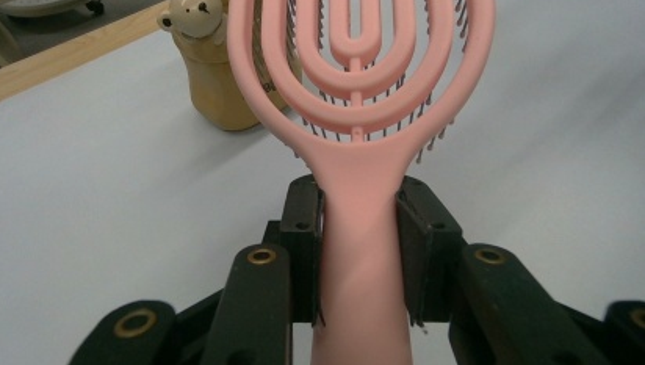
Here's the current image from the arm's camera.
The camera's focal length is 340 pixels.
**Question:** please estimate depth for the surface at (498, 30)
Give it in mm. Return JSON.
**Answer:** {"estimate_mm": 308}

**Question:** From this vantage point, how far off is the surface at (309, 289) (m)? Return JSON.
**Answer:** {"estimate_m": 0.070}

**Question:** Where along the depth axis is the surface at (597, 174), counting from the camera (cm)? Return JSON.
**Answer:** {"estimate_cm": 21.7}

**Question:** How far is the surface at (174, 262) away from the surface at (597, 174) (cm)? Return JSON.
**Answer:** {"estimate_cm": 26.9}

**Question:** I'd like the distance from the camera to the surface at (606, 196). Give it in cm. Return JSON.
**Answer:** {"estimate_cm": 20.8}

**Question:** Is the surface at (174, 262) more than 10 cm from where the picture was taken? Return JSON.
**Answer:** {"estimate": true}

